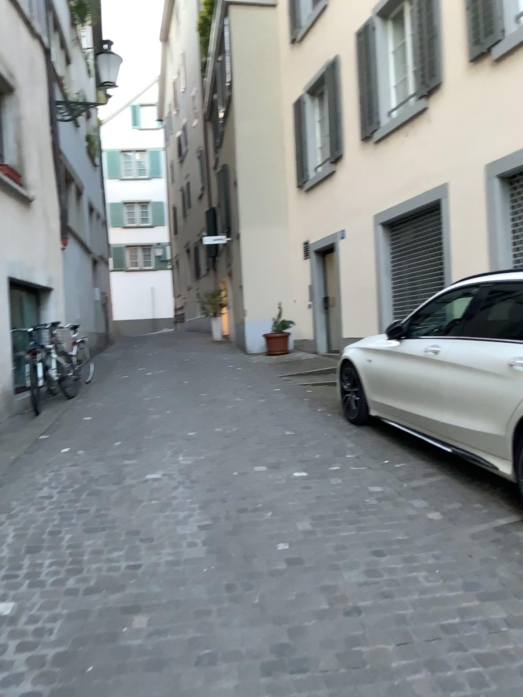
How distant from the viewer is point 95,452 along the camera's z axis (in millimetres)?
4938

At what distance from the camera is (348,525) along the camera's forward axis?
3.34 metres

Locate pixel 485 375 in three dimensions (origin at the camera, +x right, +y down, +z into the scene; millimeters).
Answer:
(1404, 218, 3623)

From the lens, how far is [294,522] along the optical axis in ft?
11.1

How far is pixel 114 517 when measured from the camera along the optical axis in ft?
11.5

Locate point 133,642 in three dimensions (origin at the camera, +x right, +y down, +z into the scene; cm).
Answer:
(-50, 119, 228)

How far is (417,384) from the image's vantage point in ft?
14.5

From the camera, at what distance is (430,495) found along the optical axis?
12.3 ft

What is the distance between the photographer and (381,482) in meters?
4.03

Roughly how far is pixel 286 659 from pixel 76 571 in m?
1.21

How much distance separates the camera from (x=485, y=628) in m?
2.32

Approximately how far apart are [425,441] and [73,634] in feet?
9.75

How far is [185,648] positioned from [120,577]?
68cm

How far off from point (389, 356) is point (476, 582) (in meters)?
2.39

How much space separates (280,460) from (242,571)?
1834 millimetres

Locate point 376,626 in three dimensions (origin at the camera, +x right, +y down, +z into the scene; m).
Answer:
(0.47, 1.16, 2.36)

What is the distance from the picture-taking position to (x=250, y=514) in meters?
3.53
